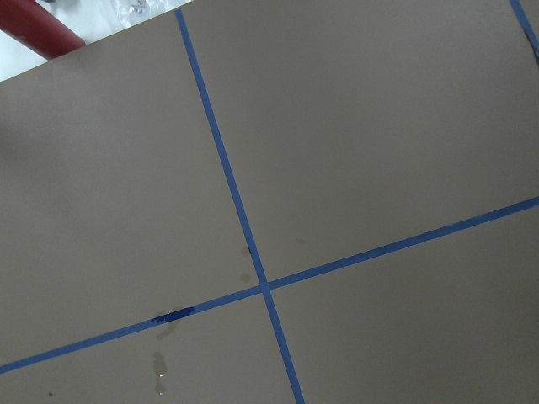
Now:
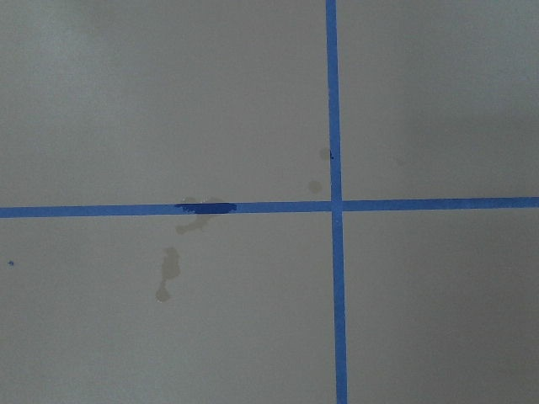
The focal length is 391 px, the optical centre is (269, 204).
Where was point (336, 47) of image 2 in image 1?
[231, 171]
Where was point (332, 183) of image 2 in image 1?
[257, 272]
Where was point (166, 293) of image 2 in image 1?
[162, 387]
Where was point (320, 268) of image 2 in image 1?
[266, 337]
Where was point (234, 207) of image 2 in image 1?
[192, 309]
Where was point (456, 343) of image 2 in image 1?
[383, 367]
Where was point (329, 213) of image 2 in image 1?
[261, 294]
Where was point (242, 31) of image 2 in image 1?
[163, 180]
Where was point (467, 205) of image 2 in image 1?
[360, 259]
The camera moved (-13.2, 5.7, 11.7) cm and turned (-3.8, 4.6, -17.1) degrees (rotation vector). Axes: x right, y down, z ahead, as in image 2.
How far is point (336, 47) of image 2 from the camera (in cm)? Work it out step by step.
Same point in image 1: (231, 171)
Lens distortion: small
With the camera's turn undone = (231, 171) rotated by (3.8, -4.6, 17.1) degrees = (215, 130)
Disparity in x = 215 - 336 = -121 px
Pixels from centre = 215 - 269 = -54 px
Depth = (focal length · move right - pixels from centre · move ahead) / disparity = (391 · (-13.2) - (-54) · 11.7) / (-121) = (-5161.2 - (-631.8)) / (-121) = -4529.4 / (-121) = 37.4 cm
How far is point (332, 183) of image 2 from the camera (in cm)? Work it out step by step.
Same point in image 1: (257, 272)
Lens distortion: small
With the camera's turn undone = (257, 272) rotated by (3.8, -4.6, 17.1) degrees = (210, 235)
Disparity in x = 210 - 332 = -122 px
Pixels from centre = 210 - 269 = -59 px
Depth = (focal length · move right - pixels from centre · move ahead) / disparity = (391 · (-13.2) - (-59) · 11.7) / (-122) = (-5161.2 - (-690.3)) / (-122) = -4470.9 / (-122) = 36.6 cm
